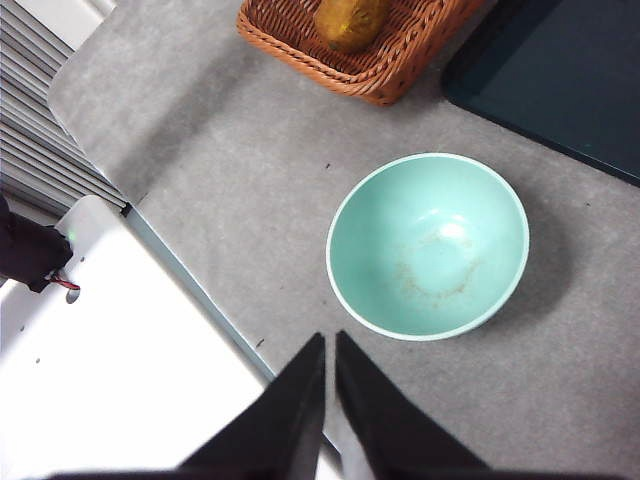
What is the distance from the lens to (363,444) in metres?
0.08

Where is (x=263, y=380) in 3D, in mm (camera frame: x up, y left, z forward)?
(-105, 48, 335)

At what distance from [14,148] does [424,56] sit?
1441 mm

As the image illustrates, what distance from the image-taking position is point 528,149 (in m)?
0.32

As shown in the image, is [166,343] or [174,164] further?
[174,164]

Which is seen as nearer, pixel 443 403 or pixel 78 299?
pixel 443 403

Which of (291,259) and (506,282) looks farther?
(291,259)

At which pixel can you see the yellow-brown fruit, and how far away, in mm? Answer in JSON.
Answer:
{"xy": [349, 19], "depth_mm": 380}

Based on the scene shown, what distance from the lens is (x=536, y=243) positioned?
0.964 feet

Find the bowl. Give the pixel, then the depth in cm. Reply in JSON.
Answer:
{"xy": [427, 245], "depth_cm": 32.2}

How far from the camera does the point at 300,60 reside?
1.186 feet

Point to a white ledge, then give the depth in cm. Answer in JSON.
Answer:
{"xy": [130, 360], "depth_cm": 38.9}

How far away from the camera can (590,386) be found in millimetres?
252

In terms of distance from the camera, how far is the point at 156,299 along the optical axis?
0.41 meters

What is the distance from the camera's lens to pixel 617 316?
10.23 inches

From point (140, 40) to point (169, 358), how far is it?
433 mm

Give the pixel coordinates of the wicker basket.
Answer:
(376, 60)

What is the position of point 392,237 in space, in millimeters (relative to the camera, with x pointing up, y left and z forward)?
(1, -47, 325)

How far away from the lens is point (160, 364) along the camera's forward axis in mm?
375

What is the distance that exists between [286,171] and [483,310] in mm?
214

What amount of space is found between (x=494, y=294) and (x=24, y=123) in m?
1.54
